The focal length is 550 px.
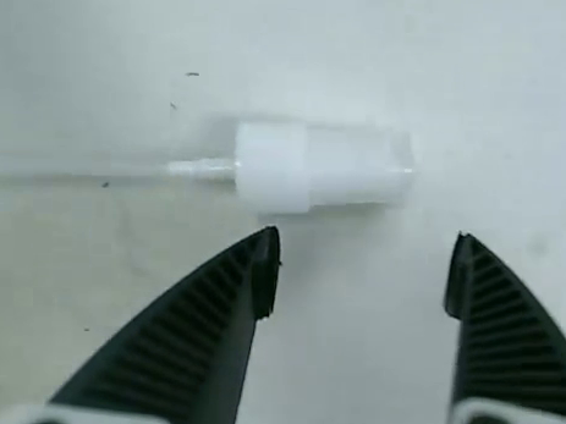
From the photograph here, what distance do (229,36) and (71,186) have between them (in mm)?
62

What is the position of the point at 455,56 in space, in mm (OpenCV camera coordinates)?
(42, -38, 132)

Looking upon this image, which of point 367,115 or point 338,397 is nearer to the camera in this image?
point 367,115

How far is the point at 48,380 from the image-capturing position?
188 millimetres

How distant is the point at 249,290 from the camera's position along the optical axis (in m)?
0.119

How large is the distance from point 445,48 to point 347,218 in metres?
0.052

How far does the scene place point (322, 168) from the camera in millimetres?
146

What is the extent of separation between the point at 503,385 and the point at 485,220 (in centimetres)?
7.4

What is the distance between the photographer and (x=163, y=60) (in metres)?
0.138

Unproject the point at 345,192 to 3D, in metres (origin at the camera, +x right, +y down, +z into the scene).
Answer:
(0.017, -0.005, 0.149)

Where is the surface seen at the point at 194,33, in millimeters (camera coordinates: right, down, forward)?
(-21, -43, 134)

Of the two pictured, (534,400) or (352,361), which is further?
(352,361)

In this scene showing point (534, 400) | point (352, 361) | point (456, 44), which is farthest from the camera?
point (352, 361)

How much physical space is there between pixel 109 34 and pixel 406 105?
7.6 centimetres

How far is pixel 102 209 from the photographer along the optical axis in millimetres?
158

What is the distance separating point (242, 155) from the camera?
147 millimetres

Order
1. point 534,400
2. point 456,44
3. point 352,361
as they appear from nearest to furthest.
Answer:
point 534,400
point 456,44
point 352,361

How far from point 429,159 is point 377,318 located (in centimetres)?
5.3

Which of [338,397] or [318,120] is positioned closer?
[318,120]

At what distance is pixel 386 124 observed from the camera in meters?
0.141

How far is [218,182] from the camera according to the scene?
15.2 centimetres

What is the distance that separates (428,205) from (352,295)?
3.6cm

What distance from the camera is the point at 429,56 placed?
0.435 feet
